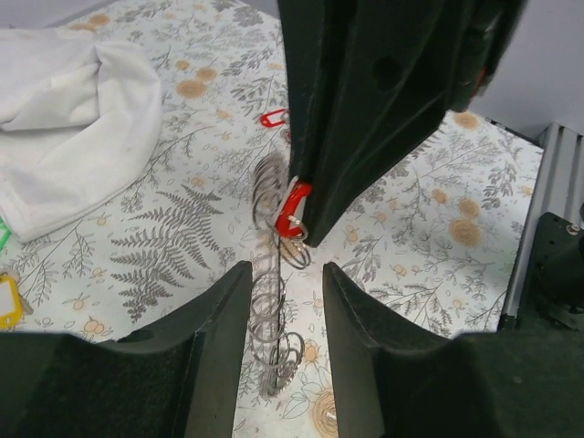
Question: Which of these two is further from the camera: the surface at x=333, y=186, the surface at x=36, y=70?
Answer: the surface at x=36, y=70

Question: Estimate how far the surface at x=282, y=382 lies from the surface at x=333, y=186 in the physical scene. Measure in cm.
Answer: roughly 23.3 cm

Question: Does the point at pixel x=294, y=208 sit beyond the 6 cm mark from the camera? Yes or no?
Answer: yes

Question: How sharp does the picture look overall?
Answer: Somewhat soft and low-resolution

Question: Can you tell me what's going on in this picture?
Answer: A black gripper reaches over a pale fabric printed with flowers and ferns, near a small red item with wavy silvery shapes around it, while a plain white cloth lies off to one side.

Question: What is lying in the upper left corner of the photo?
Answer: A plain white cloth

